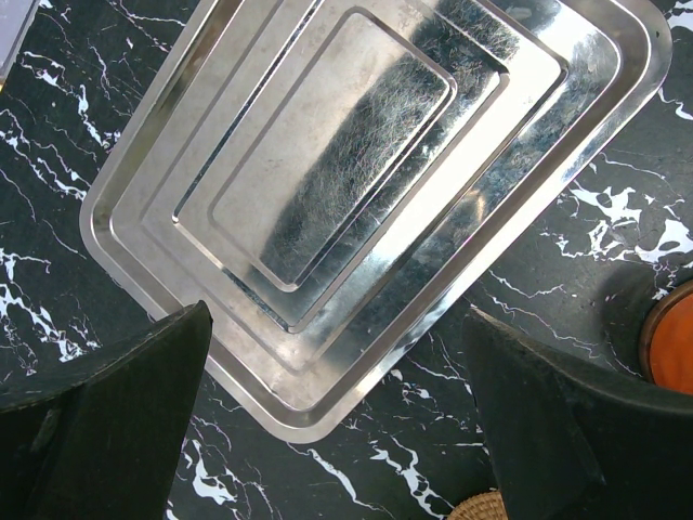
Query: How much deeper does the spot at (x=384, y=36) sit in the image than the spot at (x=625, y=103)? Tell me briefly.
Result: Around 3.6cm deeper.
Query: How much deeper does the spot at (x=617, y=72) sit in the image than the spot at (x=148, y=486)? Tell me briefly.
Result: Around 13.0cm deeper.
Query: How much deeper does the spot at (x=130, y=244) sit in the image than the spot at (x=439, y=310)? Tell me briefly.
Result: Around 6.5cm deeper.
